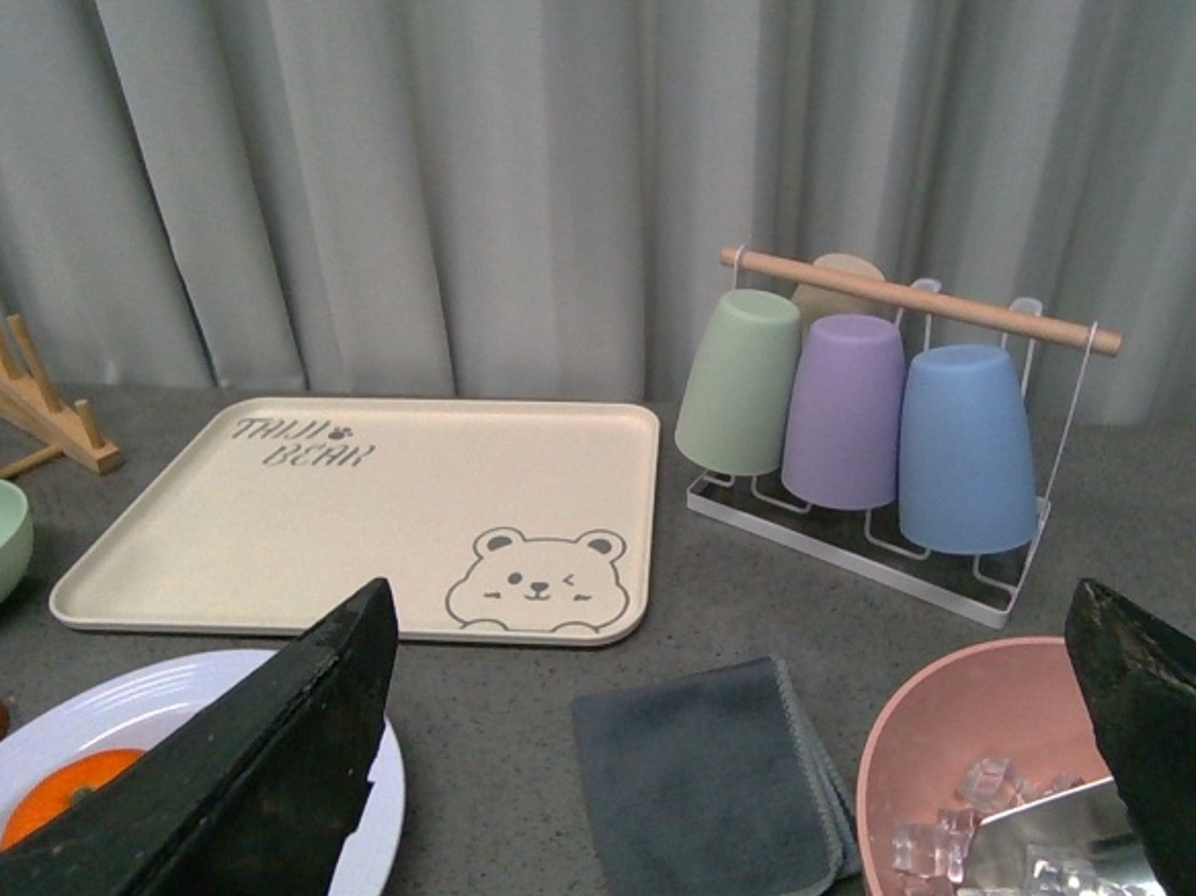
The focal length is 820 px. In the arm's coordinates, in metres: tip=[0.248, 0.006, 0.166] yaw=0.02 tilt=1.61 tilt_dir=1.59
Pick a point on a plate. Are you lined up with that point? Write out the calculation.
Plate: at (138, 708)
Where the gripper would land if lowered vertically: below the image
Offset right in the image ≈ -0.281 m
Offset up in the image ≈ 0.224 m
Image right, in the arm's axes = (cos(yaw), sin(yaw)) = (cos(0.02), sin(0.02)) = (1.000, 0.020)
Image up, in the arm's axes = (-sin(yaw), cos(yaw)) = (-0.020, 1.000)
Move = offset right × image right + offset up × image up = -0.281 × (1.000, 0.020) + 0.224 × (-0.020, 1.000) = (-0.285, 0.218) m
Goal = tip + move = (0.248, 0.006) + (-0.285, 0.218) = (-0.037, 0.224) m
Length of the move = √((-0.285)² + 0.218²) = 0.359 m
Lined up (within 0.02 m)? 0.359 ≥ 0.02, so no
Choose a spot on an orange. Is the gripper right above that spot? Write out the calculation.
Orange: at (27, 810)
Where the gripper would land if lowered vertically: below the image
Offset right in the image ≈ -0.305 m
Offset up in the image ≈ 0.170 m
Image right, in the arm's axes = (cos(yaw), sin(yaw)) = (cos(0.02), sin(0.02)) = (1.000, 0.020)
Image up, in the arm's axes = (-sin(yaw), cos(yaw)) = (-0.020, 1.000)
Move = offset right × image right + offset up × image up = -0.305 × (1.000, 0.020) + 0.170 × (-0.020, 1.000) = (-0.308, 0.164) m
Goal = tip + move = (0.248, 0.006) + (-0.308, 0.164) = (-0.060, 0.170) m
Length of the move = √((-0.308)² + 0.164²) = 0.349 m
Lined up (within 0.02 m)? 0.349 ≥ 0.02, so no
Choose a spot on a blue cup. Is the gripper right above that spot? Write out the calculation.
Blue cup: at (967, 503)
Where the gripper would land if lowered vertically: below the image
Offset right in the image ≈ 0.165 m
Offset up in the image ≈ 0.301 m
Image right, in the arm's axes = (cos(yaw), sin(yaw)) = (cos(0.02), sin(0.02)) = (1.000, 0.020)
Image up, in the arm's axes = (-sin(yaw), cos(yaw)) = (-0.020, 1.000)
Move = offset right × image right + offset up × image up = 0.165 × (1.000, 0.020) + 0.301 × (-0.020, 1.000) = (0.159, 0.304) m
Goal = tip + move = (0.248, 0.006) + (0.159, 0.304) = (0.407, 0.310) m
Length of the move = √(0.159² + 0.304²) = 0.343 m
Lined up (within 0.02 m)? 0.343 ≥ 0.02, so no
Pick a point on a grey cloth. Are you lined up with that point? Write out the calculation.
Grey cloth: at (716, 794)
Where the gripper would land if lowered vertically: below the image
Offset right in the image ≈ 0.018 m
Offset up in the image ≈ 0.185 m
Image right, in the arm's axes = (cos(yaw), sin(yaw)) = (cos(0.02), sin(0.02)) = (1.000, 0.020)
Image up, in the arm's axes = (-sin(yaw), cos(yaw)) = (-0.020, 1.000)
Move = offset right × image right + offset up × image up = 0.018 × (1.000, 0.020) + 0.185 × (-0.020, 1.000) = (0.014, 0.185) m
Goal = tip + move = (0.248, 0.006) + (0.014, 0.185) = (0.262, 0.191) m
Length of the move = √(0.014² + 0.185²) = 0.186 m
Lined up (within 0.02 m)? 0.186 ≥ 0.02, so no
